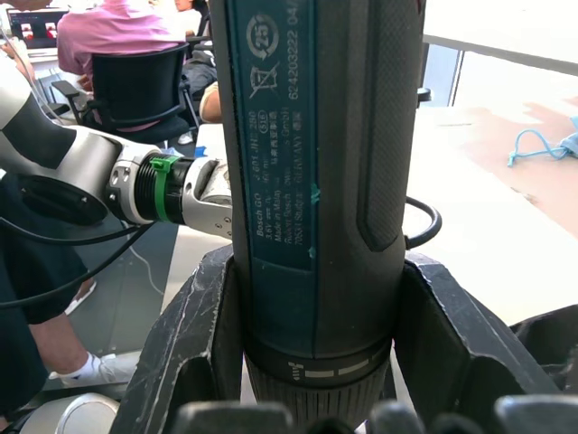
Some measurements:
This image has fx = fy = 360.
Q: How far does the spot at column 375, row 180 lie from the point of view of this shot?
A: approx. 6.1 cm
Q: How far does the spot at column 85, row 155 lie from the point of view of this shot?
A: approx. 26.6 cm
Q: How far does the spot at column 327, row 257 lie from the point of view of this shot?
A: approx. 6.4 cm
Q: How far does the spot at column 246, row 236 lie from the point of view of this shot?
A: approx. 6.9 cm
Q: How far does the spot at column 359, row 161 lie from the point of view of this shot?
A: approx. 5.9 cm
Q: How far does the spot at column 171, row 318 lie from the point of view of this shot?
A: approx. 6.4 cm
